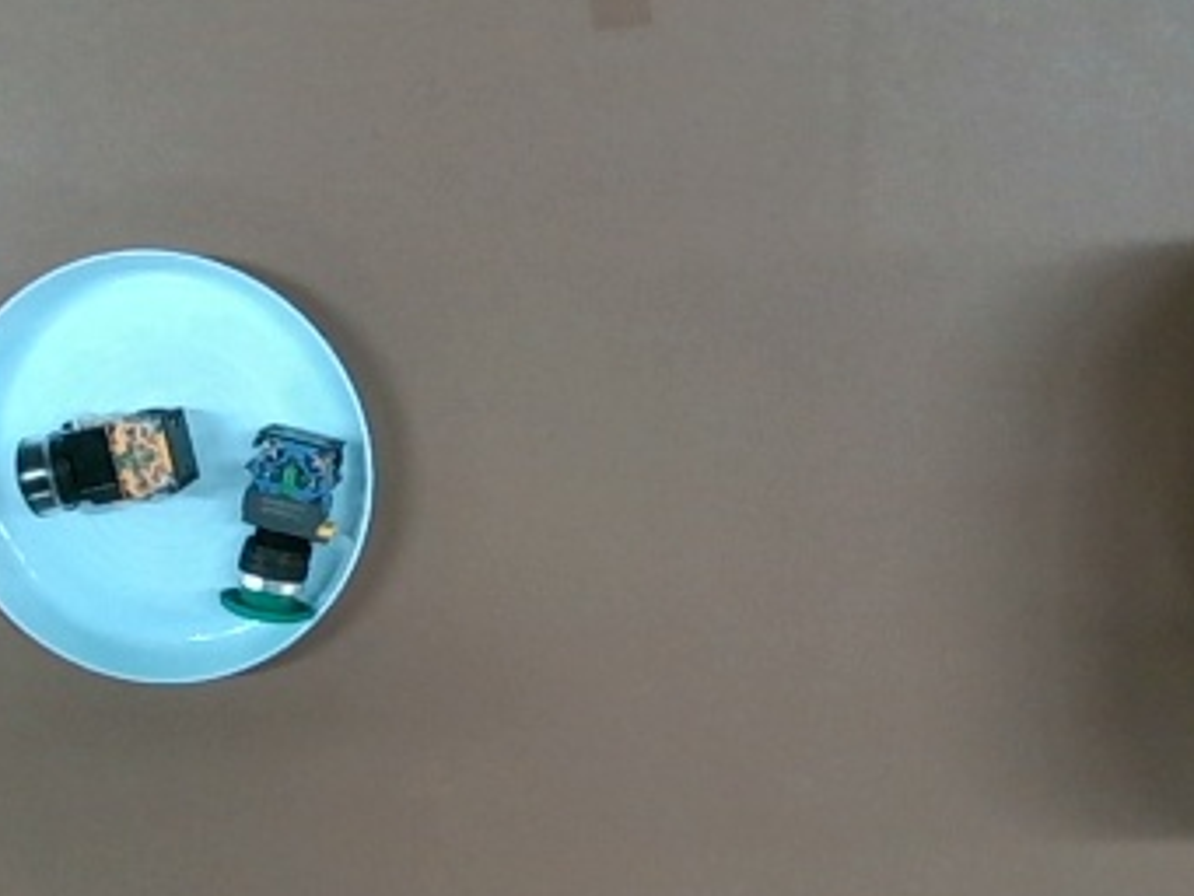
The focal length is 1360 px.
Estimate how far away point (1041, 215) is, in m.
0.547
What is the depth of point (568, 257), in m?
0.562
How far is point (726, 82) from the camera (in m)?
0.547
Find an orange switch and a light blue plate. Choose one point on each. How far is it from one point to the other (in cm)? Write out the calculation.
Orange switch: pixel (103, 467), depth ≈ 56.2 cm
Light blue plate: pixel (96, 582), depth ≈ 59.4 cm
Offset in the image plane ≈ 5.3 cm
Depth offset = 59.4 - 56.2 = 3.2 cm
Total distance = √(offset in the image plane² + depth offset²) = √(5.3² + 3.2²) = 6.2 cm
